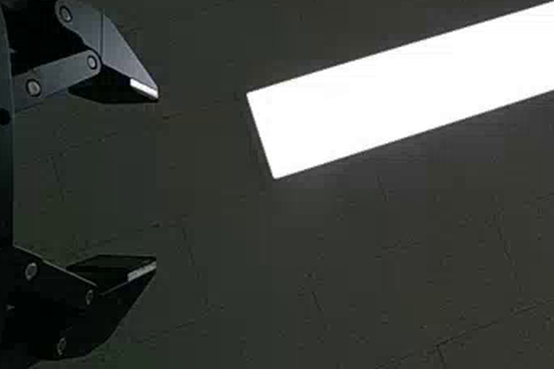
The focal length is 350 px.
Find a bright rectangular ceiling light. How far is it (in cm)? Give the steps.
Position in the image: (343, 110)
Opposite edges: (431, 39), (456, 119)
Span in the image = sqrt((456 - 431)^2 + (119 - 39)^2) = 84 px
Real span ≈ 26.6 cm
Depth = focal length * real span / span in the image = 350 * 26.6 / 84 = 110.8 cm
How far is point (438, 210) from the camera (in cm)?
104.2
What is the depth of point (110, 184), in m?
1.00
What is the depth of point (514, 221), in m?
1.05
